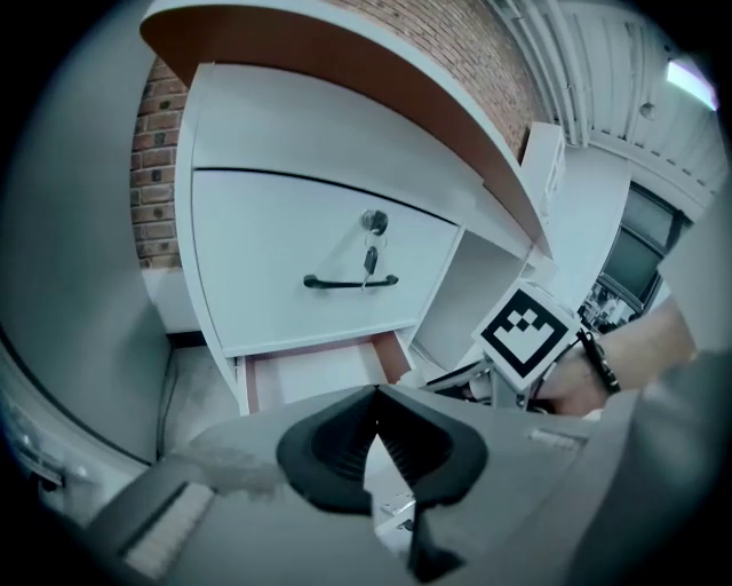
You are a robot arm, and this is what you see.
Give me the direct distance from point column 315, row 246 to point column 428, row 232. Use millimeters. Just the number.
141
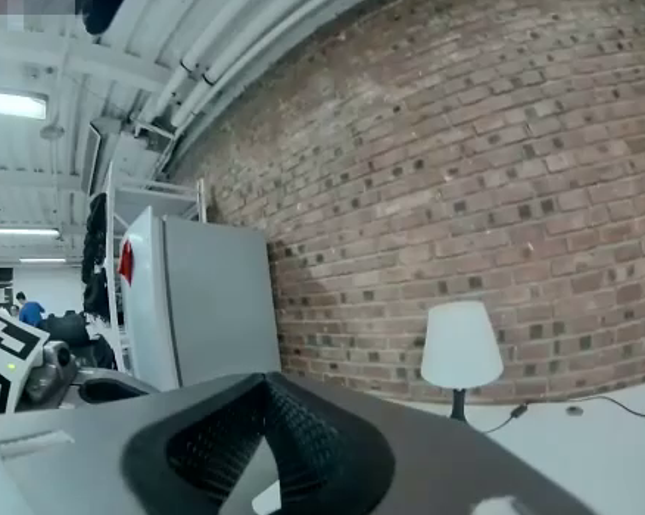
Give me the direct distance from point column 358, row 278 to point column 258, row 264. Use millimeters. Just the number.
423
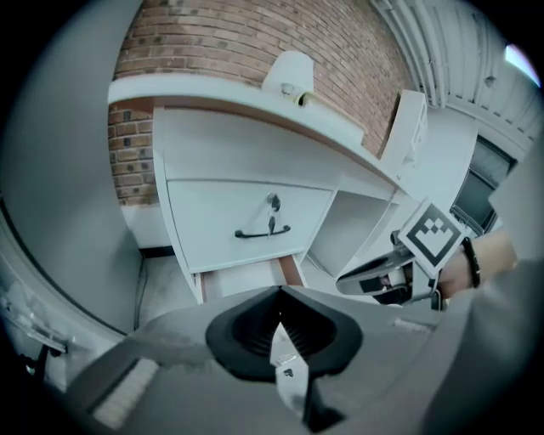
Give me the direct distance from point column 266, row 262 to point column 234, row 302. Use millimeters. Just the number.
403
